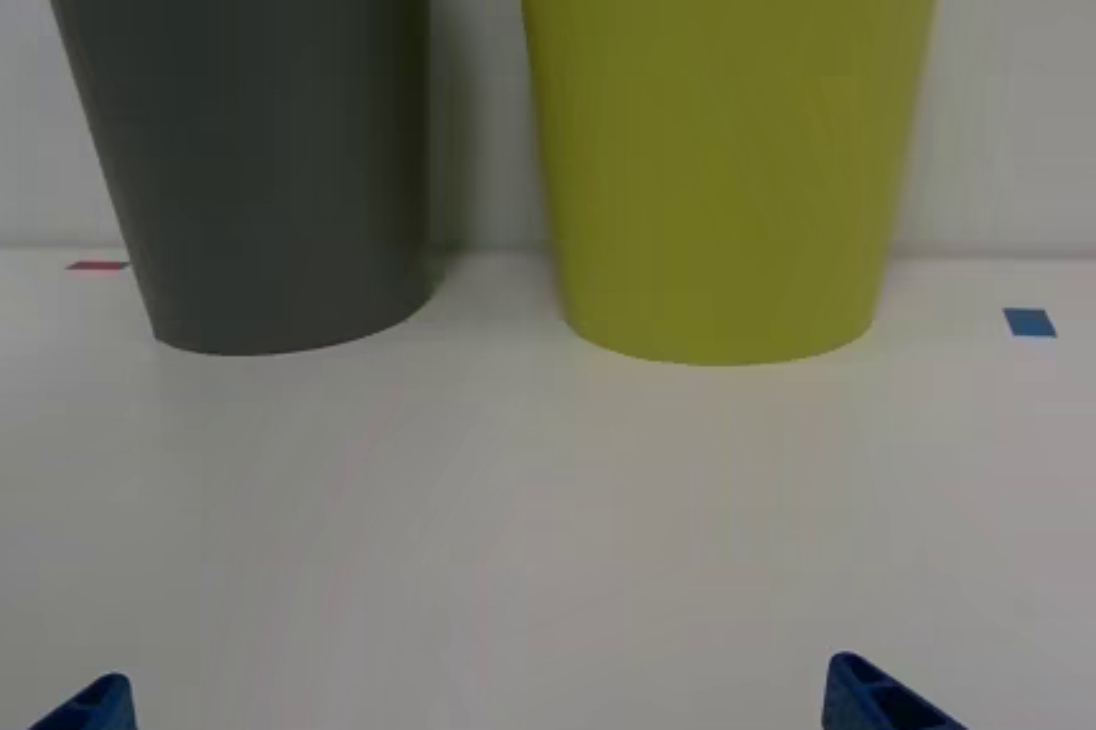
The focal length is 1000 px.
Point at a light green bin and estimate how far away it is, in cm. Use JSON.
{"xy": [728, 72], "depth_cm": 39.3}
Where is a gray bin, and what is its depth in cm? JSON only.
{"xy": [247, 97], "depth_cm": 44.5}
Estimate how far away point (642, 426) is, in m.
0.406
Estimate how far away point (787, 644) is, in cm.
27.6
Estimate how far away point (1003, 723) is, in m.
0.244
